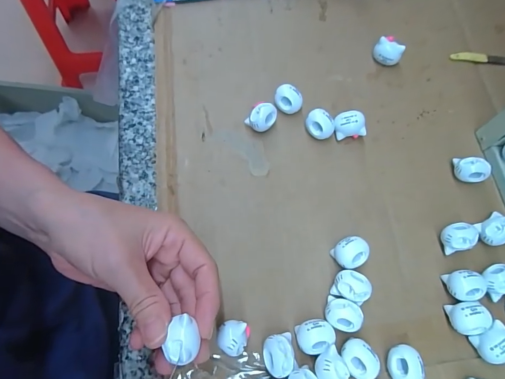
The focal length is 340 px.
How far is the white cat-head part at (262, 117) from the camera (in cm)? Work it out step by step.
Edges: (271, 103), (253, 129)
Real size ~ 2.8 cm
Apparent size = sqrt((271 - 253)**2 + (129 - 103)**2) = 32 px
Distance = focal length * real size / apparent size = 340 * 2.8 / 32 = 29.7 cm
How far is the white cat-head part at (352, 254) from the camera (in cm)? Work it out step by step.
Edges: (363, 239), (338, 264)
Real size ~ 2.7 cm
Apparent size = sqrt((363 - 338)**2 + (264 - 239)**2) = 35 px
Distance = focal length * real size / apparent size = 340 * 2.7 / 35 = 26.2 cm
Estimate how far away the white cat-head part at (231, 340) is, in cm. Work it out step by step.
Edges: (233, 319), (233, 357)
Real size ~ 2.5 cm
Apparent size = 357 - 319 = 38 px
Distance = focal length * real size / apparent size = 340 * 2.5 / 38 = 22.4 cm
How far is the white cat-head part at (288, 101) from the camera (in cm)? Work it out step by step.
Edges: (288, 83), (288, 114)
Real size ~ 2.7 cm
Apparent size = 114 - 83 = 31 px
Distance = focal length * real size / apparent size = 340 * 2.7 / 31 = 29.6 cm
